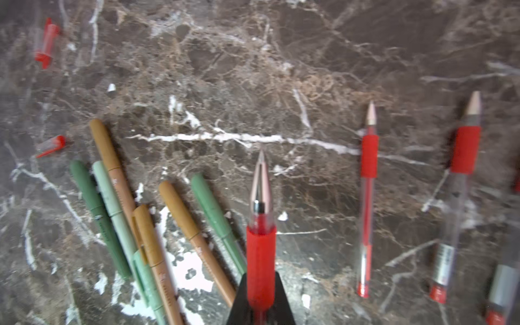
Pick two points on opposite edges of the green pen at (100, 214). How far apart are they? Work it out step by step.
Actual size ≈ 13.8 cm
Endpoints: (74, 160), (129, 276)
Apparent size = √((129 − 74)² + (276 − 160)²) = 128 px
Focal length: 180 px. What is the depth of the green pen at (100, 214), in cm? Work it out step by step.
Distance from the camera = focal length × actual size / apparent size = 180 × 13.8 / 128 = 19.4 cm
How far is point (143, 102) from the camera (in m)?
0.197
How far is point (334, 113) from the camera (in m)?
0.148
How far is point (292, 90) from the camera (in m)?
0.156
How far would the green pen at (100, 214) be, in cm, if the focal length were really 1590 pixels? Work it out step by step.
Distance from the camera = focal length × actual size / apparent size = 1590 × 13.8 / 128 = 171.4 cm
